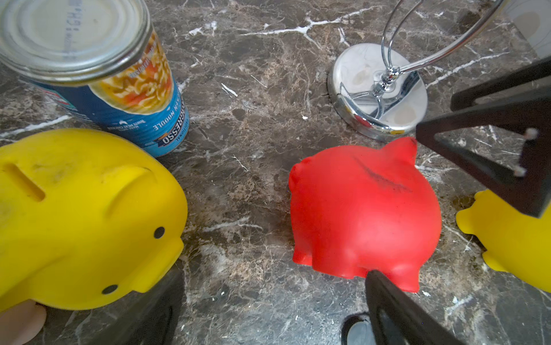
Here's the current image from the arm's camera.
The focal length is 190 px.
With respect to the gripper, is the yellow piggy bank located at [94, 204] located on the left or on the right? The yellow piggy bank located at [94, 204]? left.
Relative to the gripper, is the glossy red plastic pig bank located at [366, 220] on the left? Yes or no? no
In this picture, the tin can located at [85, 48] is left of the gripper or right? Left, that's it.
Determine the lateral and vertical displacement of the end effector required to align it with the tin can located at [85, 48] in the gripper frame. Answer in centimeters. Go 11.0 centimeters left and 9.8 centimeters up.
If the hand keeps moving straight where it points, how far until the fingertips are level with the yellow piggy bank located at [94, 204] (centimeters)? Roughly 1.8 centimeters.
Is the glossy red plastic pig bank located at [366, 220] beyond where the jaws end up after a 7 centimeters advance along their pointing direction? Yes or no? no
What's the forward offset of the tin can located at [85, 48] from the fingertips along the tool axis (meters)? 0.069 meters from the fingertips.
